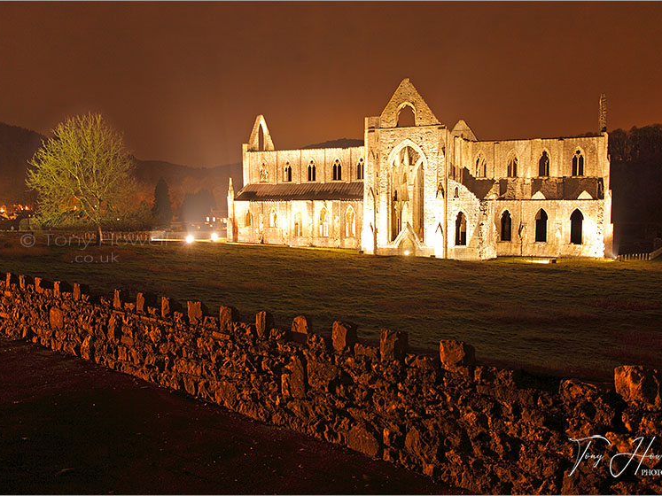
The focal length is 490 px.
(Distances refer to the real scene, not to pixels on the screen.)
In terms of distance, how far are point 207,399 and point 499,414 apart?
576 cm

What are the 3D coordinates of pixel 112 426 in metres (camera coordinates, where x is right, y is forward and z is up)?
(-3.73, 8.52, -3.04)

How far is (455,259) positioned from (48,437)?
116 ft

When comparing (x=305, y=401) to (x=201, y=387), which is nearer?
(x=305, y=401)

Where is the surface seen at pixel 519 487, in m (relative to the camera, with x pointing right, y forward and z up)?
(2.15, 5.54, -2.73)

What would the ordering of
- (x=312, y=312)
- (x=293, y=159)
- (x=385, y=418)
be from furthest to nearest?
(x=293, y=159) > (x=312, y=312) > (x=385, y=418)

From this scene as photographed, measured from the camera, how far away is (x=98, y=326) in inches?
458

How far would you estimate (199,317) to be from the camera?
951 cm

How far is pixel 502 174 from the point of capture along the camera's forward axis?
50798 mm

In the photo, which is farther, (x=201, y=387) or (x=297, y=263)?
(x=297, y=263)

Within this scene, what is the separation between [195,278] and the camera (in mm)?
27313

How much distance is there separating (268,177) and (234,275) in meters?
35.0

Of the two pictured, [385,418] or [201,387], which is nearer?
[385,418]

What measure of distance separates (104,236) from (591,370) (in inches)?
1771

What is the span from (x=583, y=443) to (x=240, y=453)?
471 centimetres

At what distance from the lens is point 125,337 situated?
1099 centimetres

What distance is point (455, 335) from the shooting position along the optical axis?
1483 cm

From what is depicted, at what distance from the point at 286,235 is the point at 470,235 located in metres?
22.4

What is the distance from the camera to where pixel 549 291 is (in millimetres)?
24412

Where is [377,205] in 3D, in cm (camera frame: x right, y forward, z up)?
(420, 4464, 391)

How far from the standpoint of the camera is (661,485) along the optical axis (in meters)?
4.66

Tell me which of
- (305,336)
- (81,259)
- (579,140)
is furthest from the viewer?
(579,140)

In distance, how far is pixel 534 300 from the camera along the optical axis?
21.7m
